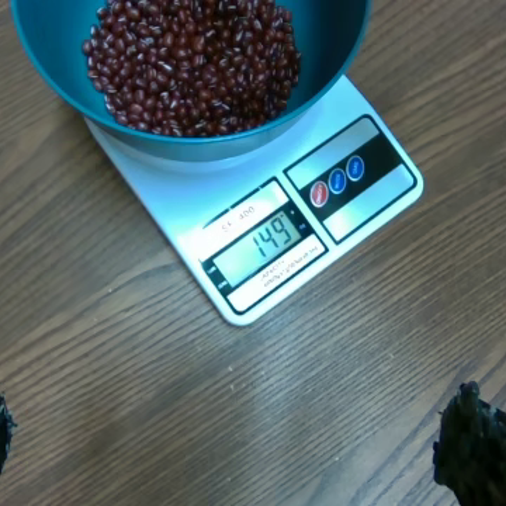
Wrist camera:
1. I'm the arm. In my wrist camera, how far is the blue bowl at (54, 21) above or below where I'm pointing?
3.1 inches up.
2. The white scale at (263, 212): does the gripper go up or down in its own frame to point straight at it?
Down.
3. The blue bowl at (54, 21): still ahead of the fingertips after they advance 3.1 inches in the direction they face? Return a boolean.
True
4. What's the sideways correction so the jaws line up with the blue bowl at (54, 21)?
3.6 inches left.
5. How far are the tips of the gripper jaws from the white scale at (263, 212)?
About 7.4 inches.
